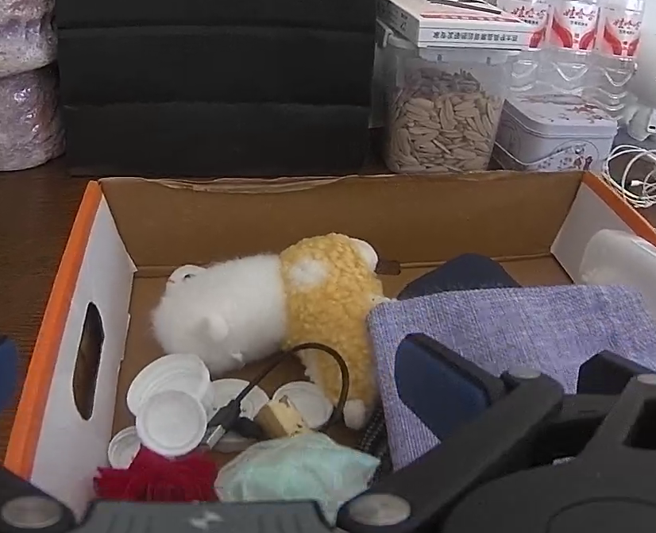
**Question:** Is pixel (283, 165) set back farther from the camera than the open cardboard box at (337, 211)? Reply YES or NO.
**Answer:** YES

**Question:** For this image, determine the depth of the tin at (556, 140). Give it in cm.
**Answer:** ~49.4 cm

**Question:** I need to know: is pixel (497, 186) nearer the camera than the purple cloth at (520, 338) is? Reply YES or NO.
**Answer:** NO

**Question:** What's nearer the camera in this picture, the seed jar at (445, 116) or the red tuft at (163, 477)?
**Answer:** the red tuft

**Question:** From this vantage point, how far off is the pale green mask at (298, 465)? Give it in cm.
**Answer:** ~20.1 cm

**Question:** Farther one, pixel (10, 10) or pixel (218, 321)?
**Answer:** pixel (10, 10)

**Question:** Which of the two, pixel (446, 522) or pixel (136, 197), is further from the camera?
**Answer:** pixel (136, 197)

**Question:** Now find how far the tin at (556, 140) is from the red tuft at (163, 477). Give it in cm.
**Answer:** ~43.1 cm

